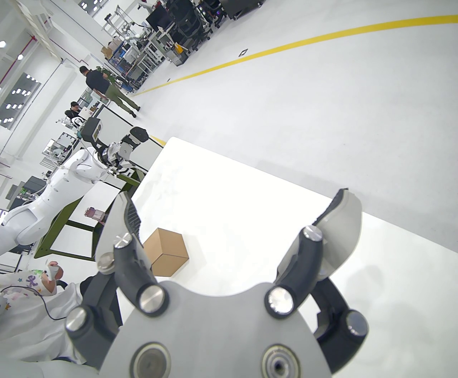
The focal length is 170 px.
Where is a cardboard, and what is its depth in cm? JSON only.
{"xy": [164, 248], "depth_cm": 40.2}
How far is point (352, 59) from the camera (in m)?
1.129
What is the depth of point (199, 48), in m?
3.223
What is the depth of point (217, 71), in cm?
235.0
